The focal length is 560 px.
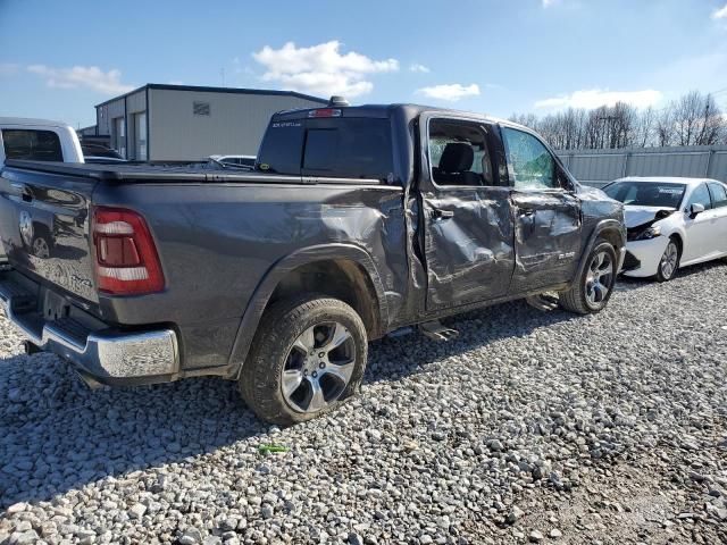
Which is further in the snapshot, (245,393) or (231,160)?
(231,160)

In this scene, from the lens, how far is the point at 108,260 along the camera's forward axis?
8.59ft

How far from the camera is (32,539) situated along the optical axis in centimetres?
235

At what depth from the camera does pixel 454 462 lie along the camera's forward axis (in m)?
3.16

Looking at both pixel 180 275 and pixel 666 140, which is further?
pixel 666 140

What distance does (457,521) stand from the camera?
8.80 ft

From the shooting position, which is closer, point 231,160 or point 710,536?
point 710,536

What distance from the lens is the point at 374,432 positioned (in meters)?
3.44

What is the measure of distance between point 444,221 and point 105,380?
7.97 ft

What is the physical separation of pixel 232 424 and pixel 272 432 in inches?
10.7

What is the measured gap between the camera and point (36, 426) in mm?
3295

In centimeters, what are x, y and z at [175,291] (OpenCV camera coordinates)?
(-92, 9, 274)

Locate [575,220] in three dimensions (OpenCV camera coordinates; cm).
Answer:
(206, -50, 545)

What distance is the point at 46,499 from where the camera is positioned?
104 inches

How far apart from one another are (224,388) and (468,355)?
2.05 m

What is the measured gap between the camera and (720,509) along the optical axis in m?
2.86

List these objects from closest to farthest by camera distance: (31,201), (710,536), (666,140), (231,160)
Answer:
(710,536) → (31,201) → (231,160) → (666,140)

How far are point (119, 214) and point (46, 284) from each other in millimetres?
1016

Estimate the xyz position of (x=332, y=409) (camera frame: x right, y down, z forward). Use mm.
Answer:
(-200, 878, 3604)

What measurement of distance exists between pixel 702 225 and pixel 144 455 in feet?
29.1

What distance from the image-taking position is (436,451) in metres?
3.26

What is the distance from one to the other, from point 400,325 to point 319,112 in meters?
1.87

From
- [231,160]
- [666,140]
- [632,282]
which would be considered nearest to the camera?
[632,282]
